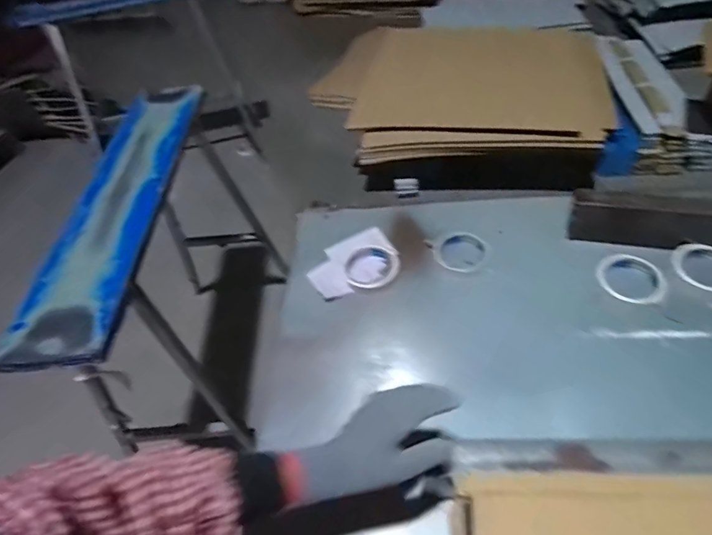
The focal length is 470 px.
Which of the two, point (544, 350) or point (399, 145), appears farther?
point (399, 145)

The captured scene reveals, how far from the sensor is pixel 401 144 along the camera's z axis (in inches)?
80.75

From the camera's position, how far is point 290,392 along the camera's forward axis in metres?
0.745

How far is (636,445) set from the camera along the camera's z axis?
0.485m

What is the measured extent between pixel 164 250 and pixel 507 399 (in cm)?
125.6

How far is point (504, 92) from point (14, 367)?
1.991m

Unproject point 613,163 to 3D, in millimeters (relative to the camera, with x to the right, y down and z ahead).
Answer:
(1037, -418, 1863)

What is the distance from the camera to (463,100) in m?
2.066

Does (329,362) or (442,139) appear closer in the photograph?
(329,362)

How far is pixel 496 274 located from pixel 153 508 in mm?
569

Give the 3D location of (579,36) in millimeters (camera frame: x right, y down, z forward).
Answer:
(1122, -1157, 2324)

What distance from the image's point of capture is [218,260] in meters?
1.870

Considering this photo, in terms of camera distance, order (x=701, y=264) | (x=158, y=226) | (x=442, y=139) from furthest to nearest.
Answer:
(x=442, y=139)
(x=158, y=226)
(x=701, y=264)

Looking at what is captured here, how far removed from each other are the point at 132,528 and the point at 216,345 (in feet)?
4.775

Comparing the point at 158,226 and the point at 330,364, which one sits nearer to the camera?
the point at 330,364

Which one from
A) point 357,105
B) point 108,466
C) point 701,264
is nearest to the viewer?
point 108,466

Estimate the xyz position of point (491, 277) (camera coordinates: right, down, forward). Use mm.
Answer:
(218, 15, 749)

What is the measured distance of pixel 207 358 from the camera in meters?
1.753

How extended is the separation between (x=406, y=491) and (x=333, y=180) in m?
2.051

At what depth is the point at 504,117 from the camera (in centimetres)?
193.9

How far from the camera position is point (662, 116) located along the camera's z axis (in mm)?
1945

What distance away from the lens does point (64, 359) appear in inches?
29.46

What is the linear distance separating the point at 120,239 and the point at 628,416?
907 millimetres
